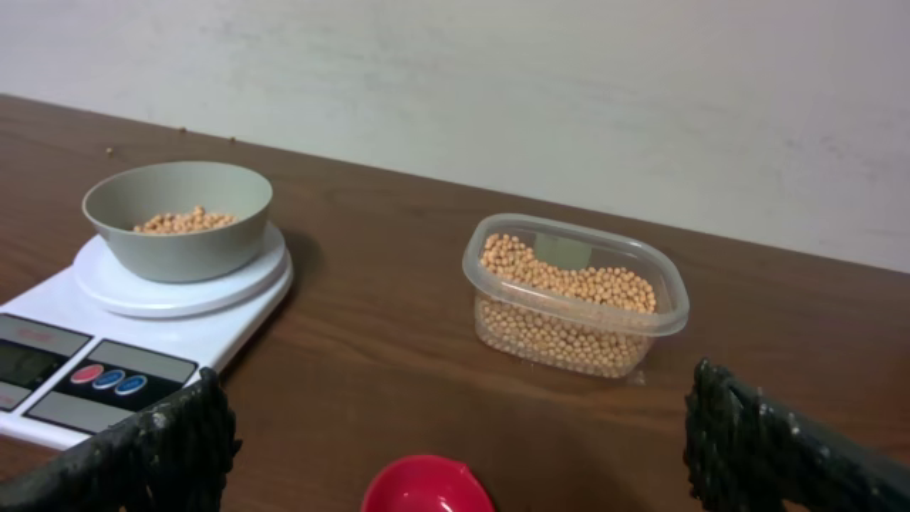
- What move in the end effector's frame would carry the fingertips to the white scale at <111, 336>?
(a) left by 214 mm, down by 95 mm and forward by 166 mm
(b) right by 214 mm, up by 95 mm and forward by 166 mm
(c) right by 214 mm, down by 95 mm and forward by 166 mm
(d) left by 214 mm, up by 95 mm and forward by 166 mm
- (a) left by 214 mm, down by 95 mm and forward by 166 mm
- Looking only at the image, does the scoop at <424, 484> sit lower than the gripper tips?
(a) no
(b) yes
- (b) yes
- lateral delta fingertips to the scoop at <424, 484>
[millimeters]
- Left by 14 mm
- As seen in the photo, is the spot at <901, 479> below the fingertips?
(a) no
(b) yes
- (b) yes
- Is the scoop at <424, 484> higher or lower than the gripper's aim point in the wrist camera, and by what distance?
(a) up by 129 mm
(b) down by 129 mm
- (b) down by 129 mm
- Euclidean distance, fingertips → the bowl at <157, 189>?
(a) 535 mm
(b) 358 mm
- (b) 358 mm
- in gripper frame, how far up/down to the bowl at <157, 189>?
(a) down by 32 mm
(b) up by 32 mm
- (a) down by 32 mm
